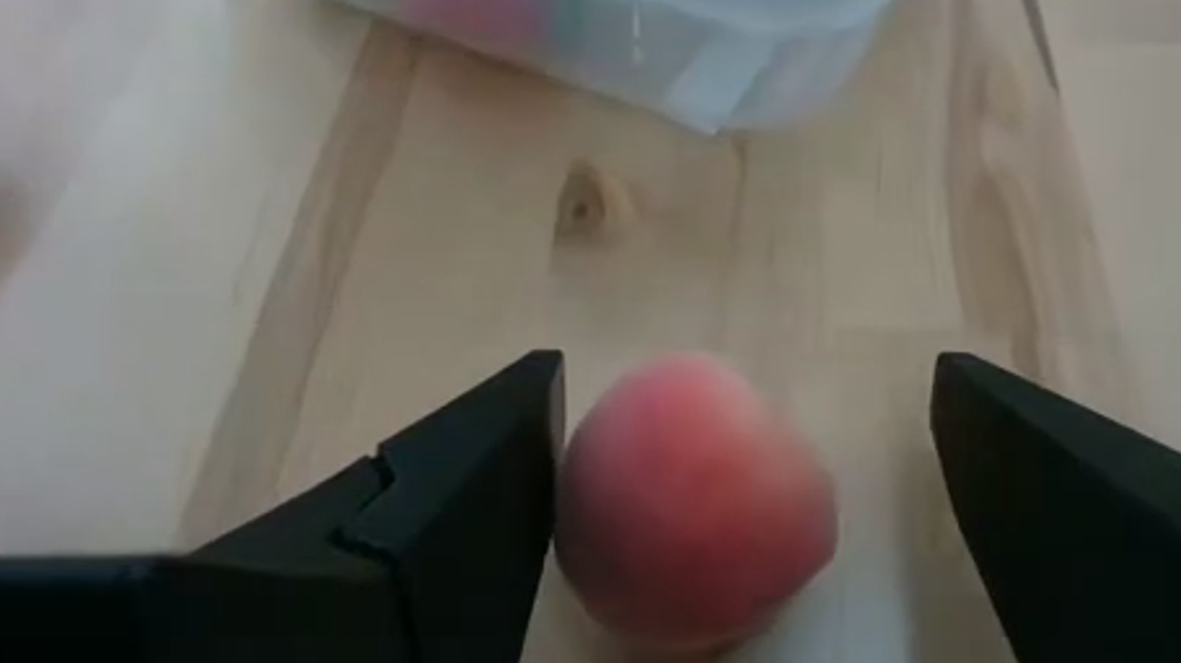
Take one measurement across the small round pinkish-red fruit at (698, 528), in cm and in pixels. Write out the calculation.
Real size ≈ 3.0 cm
Opposite edges: (587, 418), (778, 608)
Size in the image = sqrt((778 - 587)^2 + (608 - 418)^2) = 269 px
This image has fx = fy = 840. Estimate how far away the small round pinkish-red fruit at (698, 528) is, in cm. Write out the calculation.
Distance from the camera = focal length * real size / size in the image = 840 * 3.0 / 269 = 9.4 cm
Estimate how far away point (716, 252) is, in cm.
14.0
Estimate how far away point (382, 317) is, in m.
0.13
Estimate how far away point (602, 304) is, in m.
0.14
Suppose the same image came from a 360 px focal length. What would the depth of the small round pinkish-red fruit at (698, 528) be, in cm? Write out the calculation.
Distance from the camera = focal length * real size / size in the image = 360 * 3.0 / 269 = 4.0 cm
